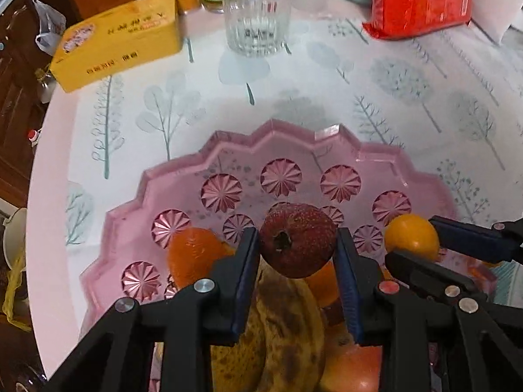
With the gripper opened to 1.6cm, will the small red fruit at (297, 234) fit between the fingers?
[a] Yes
[b] No
Answer: b
How far off is the small orange at (195, 249) from the small red fruit at (297, 234)?
[a] 0.8cm
[b] 7.0cm
[c] 1.7cm
[d] 3.4cm
Answer: b
